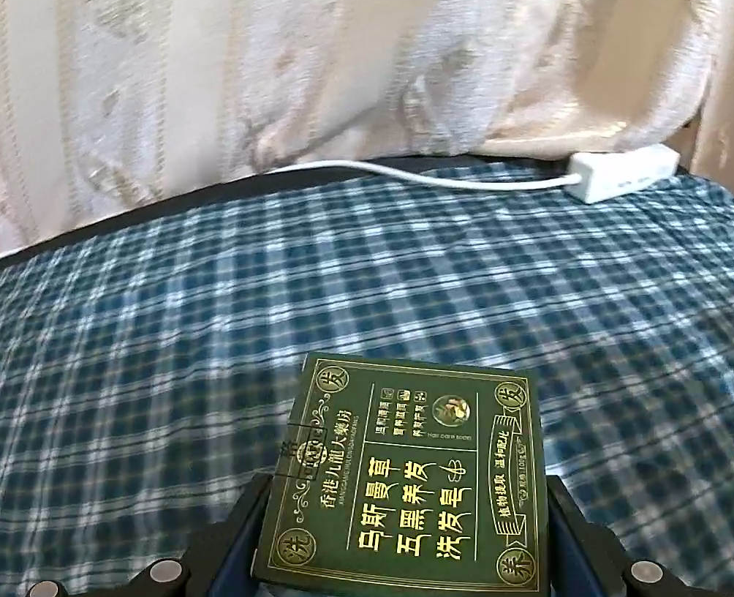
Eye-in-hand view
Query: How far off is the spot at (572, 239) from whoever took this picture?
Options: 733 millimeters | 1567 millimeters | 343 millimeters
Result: 343 millimeters
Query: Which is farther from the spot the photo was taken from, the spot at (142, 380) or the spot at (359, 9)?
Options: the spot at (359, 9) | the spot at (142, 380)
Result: the spot at (359, 9)
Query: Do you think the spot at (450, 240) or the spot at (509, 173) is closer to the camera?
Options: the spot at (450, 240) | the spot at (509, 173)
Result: the spot at (450, 240)
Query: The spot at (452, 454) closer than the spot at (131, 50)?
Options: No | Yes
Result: Yes
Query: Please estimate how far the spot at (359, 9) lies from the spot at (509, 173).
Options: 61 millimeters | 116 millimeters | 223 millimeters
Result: 223 millimeters
